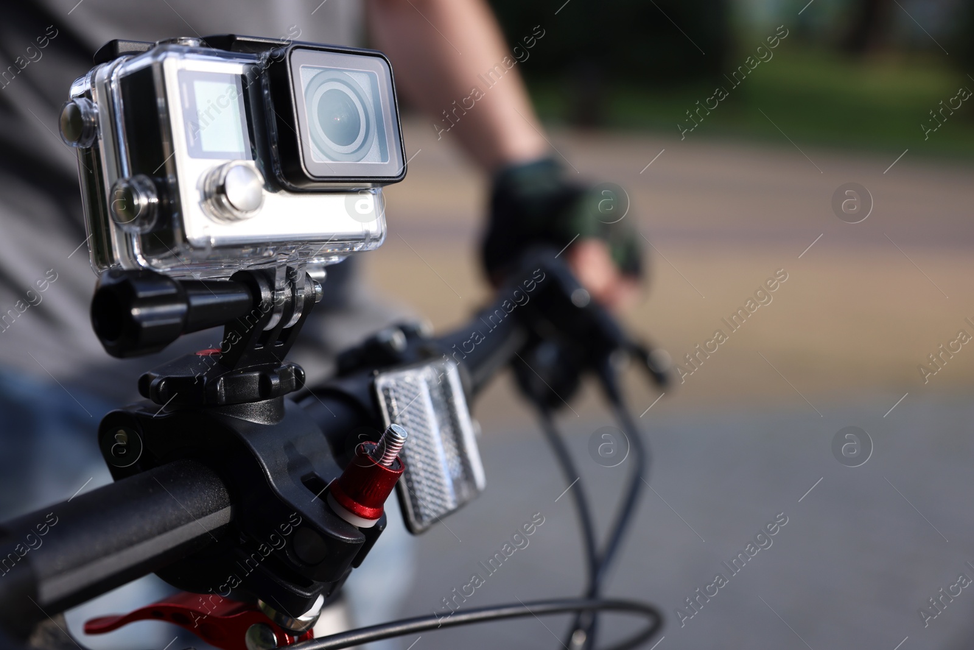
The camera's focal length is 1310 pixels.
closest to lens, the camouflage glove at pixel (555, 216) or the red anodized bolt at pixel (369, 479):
the red anodized bolt
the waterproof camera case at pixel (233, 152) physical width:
7 centimeters
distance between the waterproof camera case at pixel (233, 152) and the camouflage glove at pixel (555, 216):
32 centimeters
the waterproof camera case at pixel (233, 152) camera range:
30 centimeters
